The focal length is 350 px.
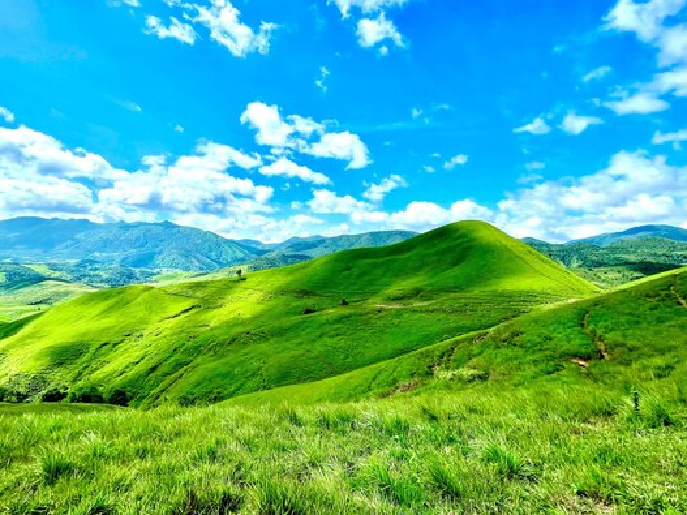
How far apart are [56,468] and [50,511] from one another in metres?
0.71

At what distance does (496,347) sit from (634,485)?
5081cm

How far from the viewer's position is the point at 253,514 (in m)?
3.49

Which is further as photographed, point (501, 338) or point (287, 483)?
point (501, 338)

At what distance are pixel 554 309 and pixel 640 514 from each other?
2397 inches

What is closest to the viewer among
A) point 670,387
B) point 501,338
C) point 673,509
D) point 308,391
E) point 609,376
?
point 673,509

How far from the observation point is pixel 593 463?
4.43 metres

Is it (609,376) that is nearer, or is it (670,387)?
(670,387)

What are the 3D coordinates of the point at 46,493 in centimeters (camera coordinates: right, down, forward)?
(-324, 257, 364)

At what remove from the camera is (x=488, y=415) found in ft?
22.4

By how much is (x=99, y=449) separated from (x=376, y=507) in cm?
381

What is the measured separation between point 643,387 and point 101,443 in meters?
10.4

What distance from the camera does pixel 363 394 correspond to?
178 ft

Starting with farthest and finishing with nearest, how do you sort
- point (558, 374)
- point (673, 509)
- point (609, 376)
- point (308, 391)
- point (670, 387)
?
point (308, 391)
point (558, 374)
point (609, 376)
point (670, 387)
point (673, 509)

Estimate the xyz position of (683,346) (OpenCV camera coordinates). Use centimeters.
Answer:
(3265, 864, 3658)

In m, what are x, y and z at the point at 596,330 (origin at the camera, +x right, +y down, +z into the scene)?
(31.69, 9.32, 47.10)

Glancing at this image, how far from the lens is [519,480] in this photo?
4.34 meters

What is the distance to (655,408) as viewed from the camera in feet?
20.9

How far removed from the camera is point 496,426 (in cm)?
617

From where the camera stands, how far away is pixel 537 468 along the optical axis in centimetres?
453

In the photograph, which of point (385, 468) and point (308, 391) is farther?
point (308, 391)

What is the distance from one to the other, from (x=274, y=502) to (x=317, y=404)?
4853 millimetres

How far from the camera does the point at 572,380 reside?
1361 inches
